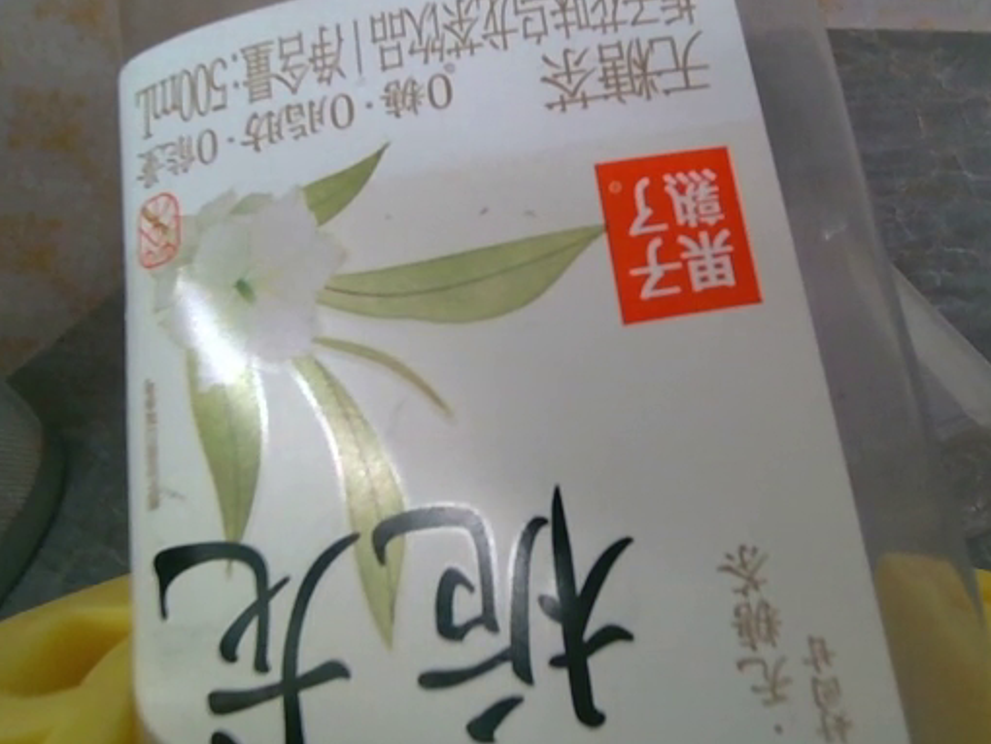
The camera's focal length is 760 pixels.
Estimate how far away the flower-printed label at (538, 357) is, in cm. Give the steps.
True size ≈ 5.4 cm
Edge pixels: (131, 368), (817, 350)
Apparent size = √((817 − 131)² + (368 − 350)²) = 686 px
Depth = focal length × true size ÷ apparent size = 760 × 5.4 ÷ 686 = 6.0 cm
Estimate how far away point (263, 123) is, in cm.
6.2
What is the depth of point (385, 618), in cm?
5.3
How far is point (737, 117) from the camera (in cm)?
6.1
